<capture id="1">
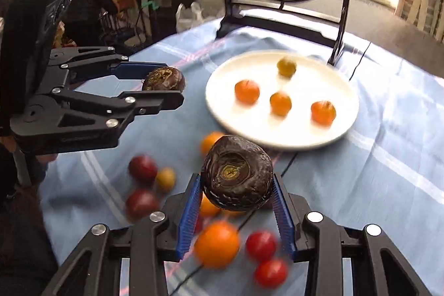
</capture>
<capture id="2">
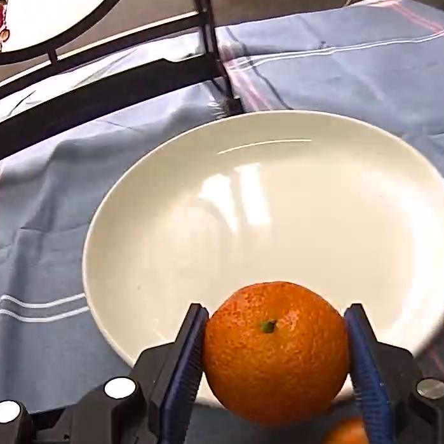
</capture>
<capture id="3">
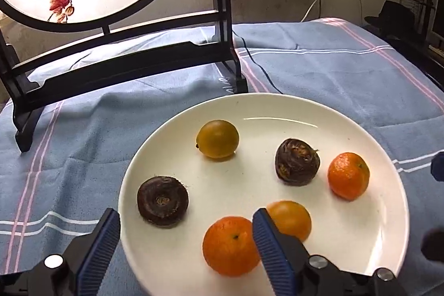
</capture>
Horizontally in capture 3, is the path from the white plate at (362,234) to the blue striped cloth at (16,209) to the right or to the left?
left

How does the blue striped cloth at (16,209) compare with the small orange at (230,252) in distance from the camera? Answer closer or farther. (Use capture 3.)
farther

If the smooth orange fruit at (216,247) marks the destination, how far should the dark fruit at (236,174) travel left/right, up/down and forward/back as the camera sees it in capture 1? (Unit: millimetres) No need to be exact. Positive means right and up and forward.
-17, -76, +42

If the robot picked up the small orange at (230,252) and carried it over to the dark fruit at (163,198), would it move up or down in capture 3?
up

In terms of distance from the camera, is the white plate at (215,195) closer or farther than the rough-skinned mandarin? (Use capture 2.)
farther

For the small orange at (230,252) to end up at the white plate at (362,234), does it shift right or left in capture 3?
right

